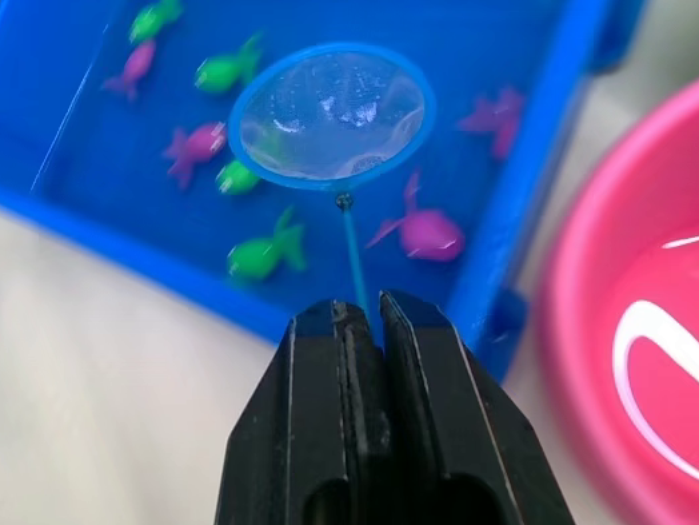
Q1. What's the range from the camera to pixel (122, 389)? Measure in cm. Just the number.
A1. 25

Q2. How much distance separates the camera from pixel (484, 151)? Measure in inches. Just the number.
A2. 8

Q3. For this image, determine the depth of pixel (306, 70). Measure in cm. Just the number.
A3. 19

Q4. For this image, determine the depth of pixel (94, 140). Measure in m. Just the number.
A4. 0.29

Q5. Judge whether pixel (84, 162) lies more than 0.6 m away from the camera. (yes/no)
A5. No.

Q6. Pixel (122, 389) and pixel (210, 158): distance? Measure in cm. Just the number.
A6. 12

